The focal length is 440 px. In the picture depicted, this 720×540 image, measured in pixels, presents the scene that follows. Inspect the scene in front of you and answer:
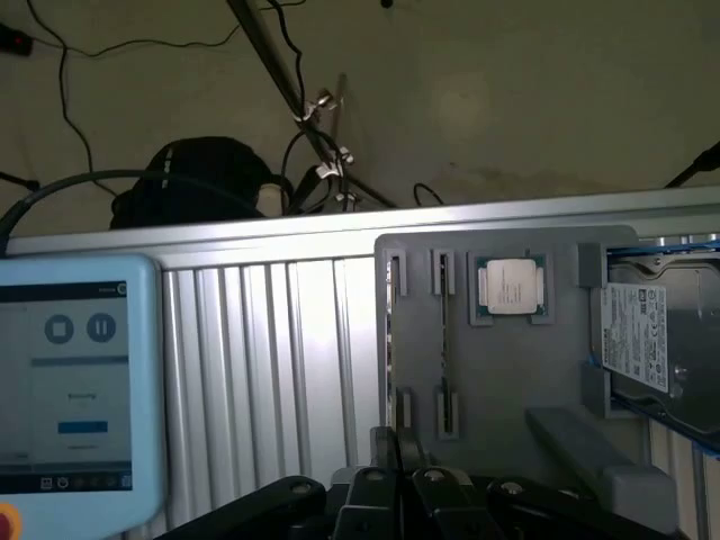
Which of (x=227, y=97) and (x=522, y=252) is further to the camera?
(x=227, y=97)

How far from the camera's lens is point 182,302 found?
37.3cm

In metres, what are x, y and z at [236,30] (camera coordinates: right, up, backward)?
(-0.346, 0.692, -1.243)

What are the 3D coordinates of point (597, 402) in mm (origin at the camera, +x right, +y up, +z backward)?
(177, -94, -325)

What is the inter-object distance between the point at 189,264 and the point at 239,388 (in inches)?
4.42

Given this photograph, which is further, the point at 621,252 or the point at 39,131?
the point at 39,131

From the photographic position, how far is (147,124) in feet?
4.092

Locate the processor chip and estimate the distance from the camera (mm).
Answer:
(509, 284), 339 mm

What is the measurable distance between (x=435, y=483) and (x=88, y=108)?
1499 mm

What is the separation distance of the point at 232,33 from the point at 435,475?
55.25 inches

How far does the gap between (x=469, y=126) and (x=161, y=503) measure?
113.9 cm

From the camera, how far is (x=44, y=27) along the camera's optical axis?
127.2 cm

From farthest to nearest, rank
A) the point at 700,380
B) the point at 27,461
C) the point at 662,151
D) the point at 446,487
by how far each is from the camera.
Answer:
1. the point at 662,151
2. the point at 27,461
3. the point at 700,380
4. the point at 446,487

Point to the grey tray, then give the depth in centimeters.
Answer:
(506, 383), 35.3 centimeters

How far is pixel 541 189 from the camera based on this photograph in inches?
46.93

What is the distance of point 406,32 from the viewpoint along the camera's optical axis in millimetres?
1220

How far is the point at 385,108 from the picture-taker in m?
1.217

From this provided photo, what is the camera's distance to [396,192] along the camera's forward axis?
120.8 cm

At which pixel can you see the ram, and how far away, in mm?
(443, 338), 353 mm

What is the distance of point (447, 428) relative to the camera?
1.123 ft
